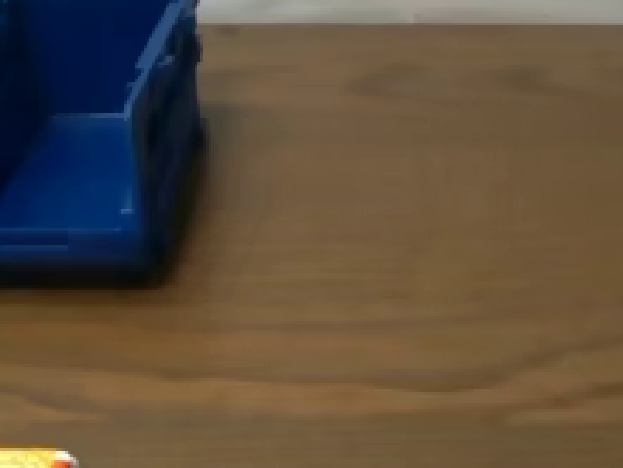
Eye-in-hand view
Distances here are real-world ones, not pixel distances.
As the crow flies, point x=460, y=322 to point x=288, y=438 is 3.4 in.
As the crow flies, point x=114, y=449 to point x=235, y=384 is 1.9 in.
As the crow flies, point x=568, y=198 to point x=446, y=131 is 3.3 in.
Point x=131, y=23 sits 18.5 in from the camera.
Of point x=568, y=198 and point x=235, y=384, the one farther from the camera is point x=568, y=198.
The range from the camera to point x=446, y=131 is 19.0 in.
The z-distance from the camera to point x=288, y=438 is 12.4 in.
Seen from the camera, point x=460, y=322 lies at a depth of 14.1 in.
